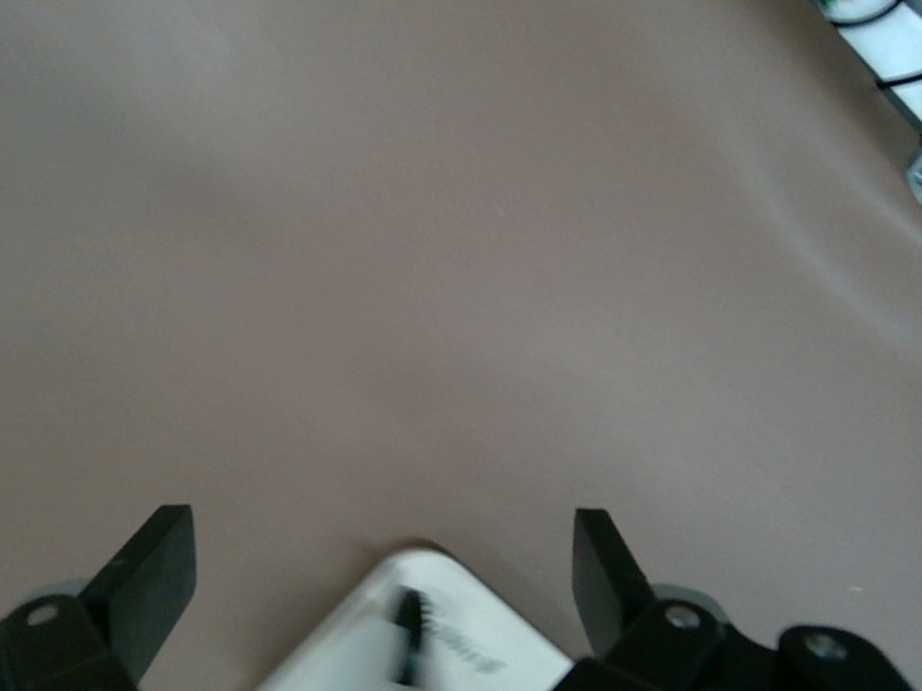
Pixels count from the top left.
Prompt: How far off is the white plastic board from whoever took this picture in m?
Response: 0.451 m

